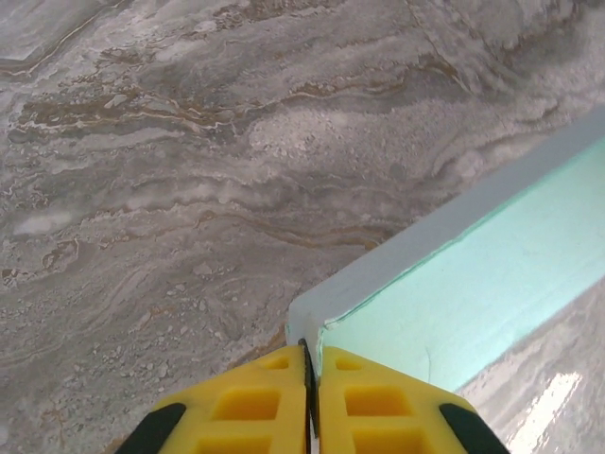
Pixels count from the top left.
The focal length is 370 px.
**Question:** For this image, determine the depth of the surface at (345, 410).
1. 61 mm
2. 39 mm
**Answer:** 1.

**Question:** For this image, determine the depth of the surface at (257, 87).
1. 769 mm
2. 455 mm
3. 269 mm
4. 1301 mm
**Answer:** 3.

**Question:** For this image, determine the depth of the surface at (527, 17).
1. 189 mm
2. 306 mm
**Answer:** 2.

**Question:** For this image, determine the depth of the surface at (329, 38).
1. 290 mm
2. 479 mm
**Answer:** 1.

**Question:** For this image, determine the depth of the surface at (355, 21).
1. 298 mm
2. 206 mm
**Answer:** 1.

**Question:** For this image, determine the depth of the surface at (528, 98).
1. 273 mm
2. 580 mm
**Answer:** 1.

